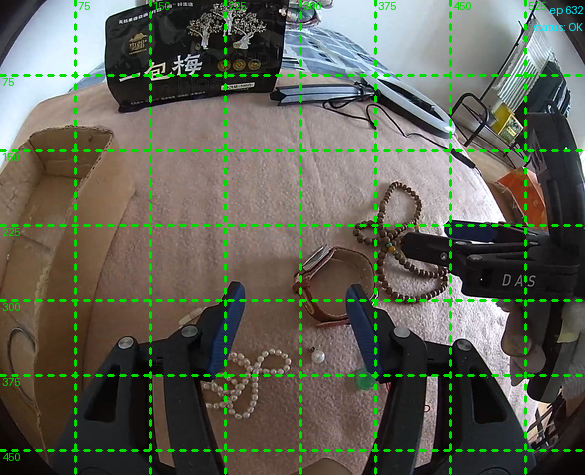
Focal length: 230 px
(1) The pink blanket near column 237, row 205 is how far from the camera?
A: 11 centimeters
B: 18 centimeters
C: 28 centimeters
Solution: B
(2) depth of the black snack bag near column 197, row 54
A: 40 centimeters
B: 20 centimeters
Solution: B
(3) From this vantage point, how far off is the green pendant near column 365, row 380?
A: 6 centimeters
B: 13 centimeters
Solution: B
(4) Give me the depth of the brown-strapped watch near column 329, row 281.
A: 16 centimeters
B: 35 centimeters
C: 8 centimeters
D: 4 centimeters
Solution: A
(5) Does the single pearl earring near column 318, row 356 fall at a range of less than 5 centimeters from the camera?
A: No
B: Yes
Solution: A
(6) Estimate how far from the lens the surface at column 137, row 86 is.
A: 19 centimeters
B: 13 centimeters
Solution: A
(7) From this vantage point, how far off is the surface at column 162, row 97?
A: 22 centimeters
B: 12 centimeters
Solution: A
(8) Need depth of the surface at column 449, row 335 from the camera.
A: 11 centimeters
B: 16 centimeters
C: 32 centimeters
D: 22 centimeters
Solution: B
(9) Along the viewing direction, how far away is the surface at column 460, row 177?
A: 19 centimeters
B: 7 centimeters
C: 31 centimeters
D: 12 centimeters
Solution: C
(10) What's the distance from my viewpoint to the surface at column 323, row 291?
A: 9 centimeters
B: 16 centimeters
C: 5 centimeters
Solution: B
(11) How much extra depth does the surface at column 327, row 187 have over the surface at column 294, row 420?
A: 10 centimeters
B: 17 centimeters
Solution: A
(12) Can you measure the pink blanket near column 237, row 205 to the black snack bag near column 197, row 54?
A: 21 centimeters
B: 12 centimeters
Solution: A
